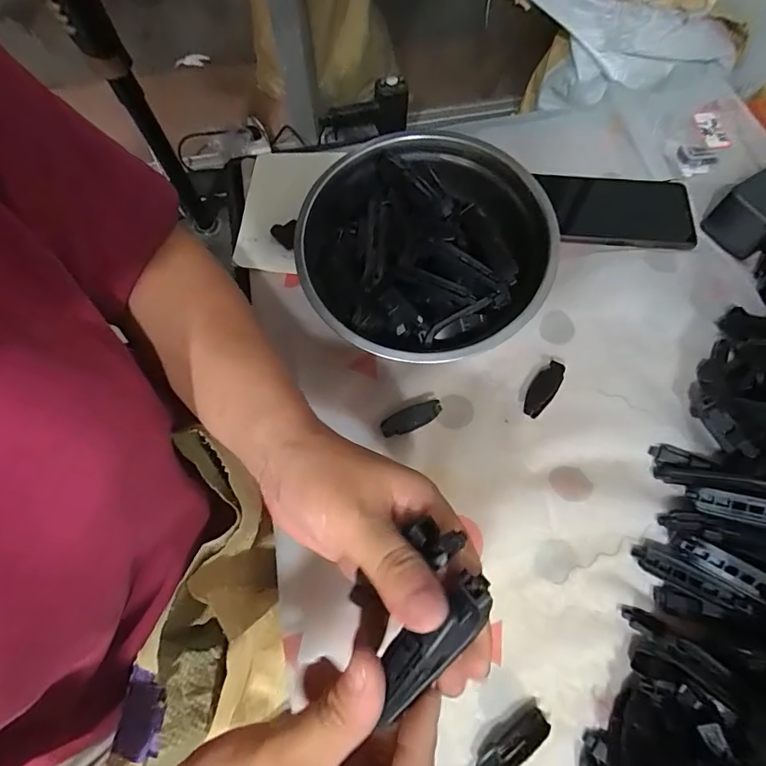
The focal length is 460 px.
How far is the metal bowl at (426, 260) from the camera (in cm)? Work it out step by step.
Opposite edges: (293, 245), (559, 245)
Real span ~ 22.8 cm
Span in the image = 559 - 293 = 266 px
Distance = focal length * real span / span in the image = 460 * 22.8 / 266 = 39.4 cm
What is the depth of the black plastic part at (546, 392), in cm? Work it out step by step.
Opposite edges: (560, 362), (526, 415)
Real span ~ 5.2 cm
Span in the image = sqrt((560 - 526)**2 + (415 - 362)**2) = 63 px
Distance = focal length * real span / span in the image = 460 * 5.2 / 63 = 38.0 cm
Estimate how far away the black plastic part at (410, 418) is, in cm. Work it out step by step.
Opposite edges: (381, 432), (440, 402)
Real span ~ 5.4 cm
Span in the image = sqrt((440 - 381)**2 + (432 - 402)**2) = 66 px
Distance = focal length * real span / span in the image = 460 * 5.4 / 66 = 37.6 cm
